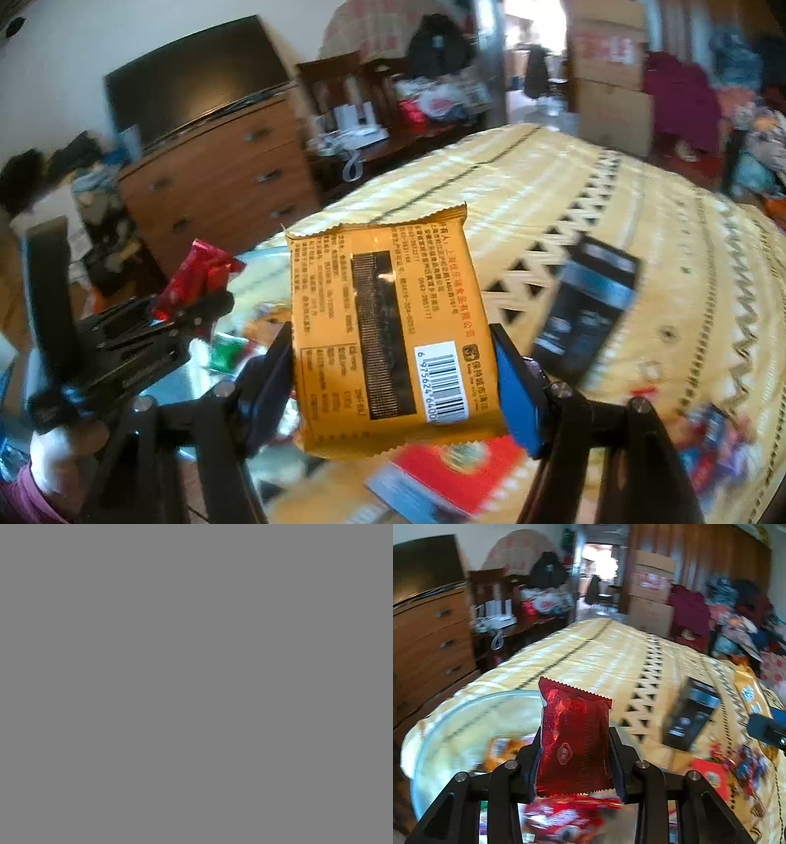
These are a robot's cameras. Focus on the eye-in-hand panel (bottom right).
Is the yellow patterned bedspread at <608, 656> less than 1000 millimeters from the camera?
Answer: Yes.
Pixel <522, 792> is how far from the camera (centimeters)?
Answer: 5.9 centimeters.
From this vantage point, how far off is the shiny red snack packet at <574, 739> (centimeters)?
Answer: 9.3 centimeters.
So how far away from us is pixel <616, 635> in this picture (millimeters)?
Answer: 1066 millimeters.
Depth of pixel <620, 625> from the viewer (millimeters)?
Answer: 1279 millimeters.
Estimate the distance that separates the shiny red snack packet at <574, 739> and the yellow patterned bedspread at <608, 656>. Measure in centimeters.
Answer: 72.4 centimeters.
